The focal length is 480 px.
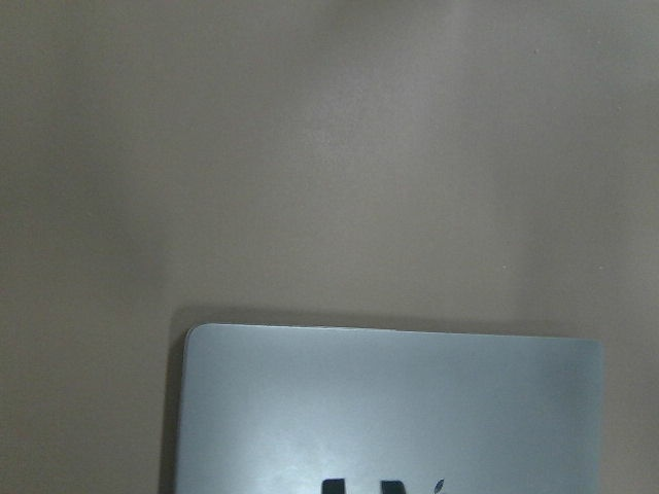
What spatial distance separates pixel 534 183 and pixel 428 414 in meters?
0.18

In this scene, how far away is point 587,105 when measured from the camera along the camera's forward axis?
378mm

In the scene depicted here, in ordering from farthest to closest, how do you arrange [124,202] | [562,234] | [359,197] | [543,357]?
1. [562,234]
2. [543,357]
3. [359,197]
4. [124,202]

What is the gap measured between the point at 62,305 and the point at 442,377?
21.6cm

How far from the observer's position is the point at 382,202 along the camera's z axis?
0.30 metres

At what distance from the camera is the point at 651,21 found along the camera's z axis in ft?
1.37

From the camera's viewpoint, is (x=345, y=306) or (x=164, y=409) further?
(x=345, y=306)

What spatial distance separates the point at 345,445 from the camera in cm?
27.0

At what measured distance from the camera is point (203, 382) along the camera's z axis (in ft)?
0.79

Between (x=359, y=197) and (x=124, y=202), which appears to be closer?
(x=124, y=202)

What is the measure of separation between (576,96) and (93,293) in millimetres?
366

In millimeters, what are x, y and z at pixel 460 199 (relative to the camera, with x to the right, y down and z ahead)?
(88, -34, 322)

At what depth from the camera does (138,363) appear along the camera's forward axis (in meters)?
0.24

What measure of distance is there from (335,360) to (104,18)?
0.705 ft

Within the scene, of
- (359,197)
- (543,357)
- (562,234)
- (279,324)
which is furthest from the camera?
(562,234)

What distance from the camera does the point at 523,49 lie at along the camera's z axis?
35.3cm

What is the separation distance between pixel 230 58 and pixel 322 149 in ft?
0.23

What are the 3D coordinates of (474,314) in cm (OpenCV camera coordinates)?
(9.7, 4.3, 32.1)

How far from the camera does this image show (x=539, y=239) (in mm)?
349

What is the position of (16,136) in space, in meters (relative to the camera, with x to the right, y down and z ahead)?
(-0.145, -0.053, 0.221)

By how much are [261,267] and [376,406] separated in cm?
10.5

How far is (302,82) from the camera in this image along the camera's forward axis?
0.28 metres

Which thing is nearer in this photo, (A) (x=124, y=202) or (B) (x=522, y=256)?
(A) (x=124, y=202)
